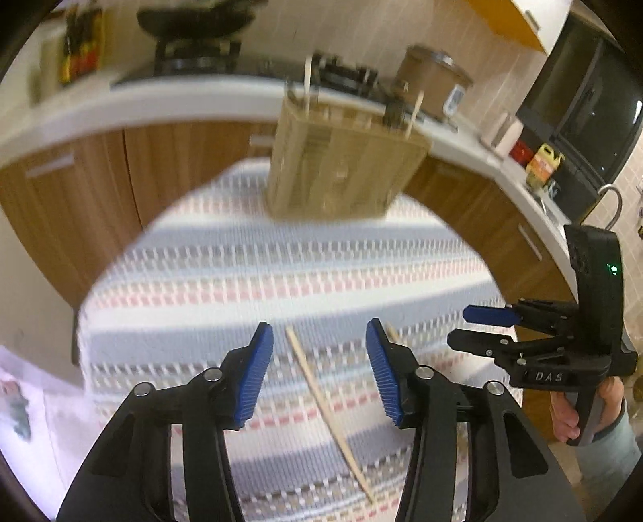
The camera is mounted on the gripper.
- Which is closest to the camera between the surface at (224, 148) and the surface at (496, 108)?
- the surface at (224, 148)
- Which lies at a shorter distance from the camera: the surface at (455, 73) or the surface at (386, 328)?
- the surface at (386, 328)
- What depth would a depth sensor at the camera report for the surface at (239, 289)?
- 243mm
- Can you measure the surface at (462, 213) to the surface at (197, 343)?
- 1001mm
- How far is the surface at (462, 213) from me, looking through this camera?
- 870mm
